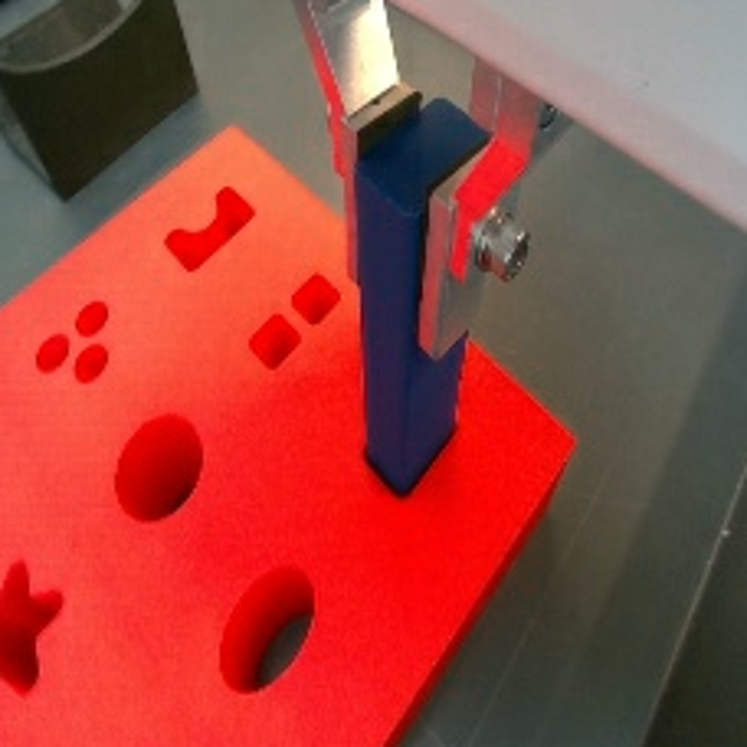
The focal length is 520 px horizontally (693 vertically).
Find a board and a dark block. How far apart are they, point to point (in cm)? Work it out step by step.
Board: pixel (463, 512), depth ≈ 19.7 cm
Dark block: pixel (83, 90), depth ≈ 32.8 cm
Offset across the image ≈ 28.7 cm
Depth offset = 32.8 − 19.7 = 13.1 cm
Straight-line distance = √(offset across the image² + depth offset²) = √(28.7² + 13.1²) = 31.5 cm
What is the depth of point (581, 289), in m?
0.298
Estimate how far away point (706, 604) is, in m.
0.221
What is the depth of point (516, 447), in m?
0.208
